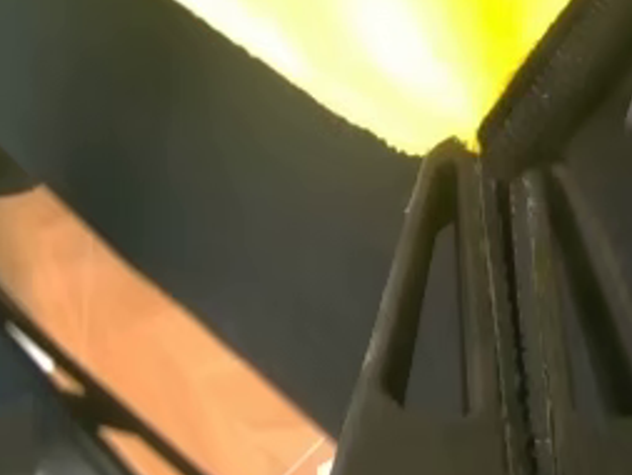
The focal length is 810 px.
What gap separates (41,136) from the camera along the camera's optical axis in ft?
1.36

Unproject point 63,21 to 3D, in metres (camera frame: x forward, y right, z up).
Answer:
(0.371, -0.110, 0.096)

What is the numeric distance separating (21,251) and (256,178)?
6.405 feet

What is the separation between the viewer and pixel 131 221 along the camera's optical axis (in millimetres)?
377

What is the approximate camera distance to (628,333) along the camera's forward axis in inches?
3.53

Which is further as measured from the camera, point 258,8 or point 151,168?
point 151,168

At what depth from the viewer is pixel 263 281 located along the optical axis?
32.1 centimetres

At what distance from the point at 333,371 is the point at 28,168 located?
214mm

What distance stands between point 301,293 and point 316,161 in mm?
54

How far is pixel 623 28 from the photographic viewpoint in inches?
4.65

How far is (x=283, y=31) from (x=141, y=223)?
217mm

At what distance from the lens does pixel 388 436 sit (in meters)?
0.08

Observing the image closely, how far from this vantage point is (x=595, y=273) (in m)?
0.10

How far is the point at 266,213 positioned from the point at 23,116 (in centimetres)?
17.5

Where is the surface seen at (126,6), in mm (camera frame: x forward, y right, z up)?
(335, -75, 93)

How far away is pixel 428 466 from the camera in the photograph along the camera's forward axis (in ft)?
0.27

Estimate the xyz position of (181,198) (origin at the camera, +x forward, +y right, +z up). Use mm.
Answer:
(345, -54, 16)

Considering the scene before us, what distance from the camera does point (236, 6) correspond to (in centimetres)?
17.7
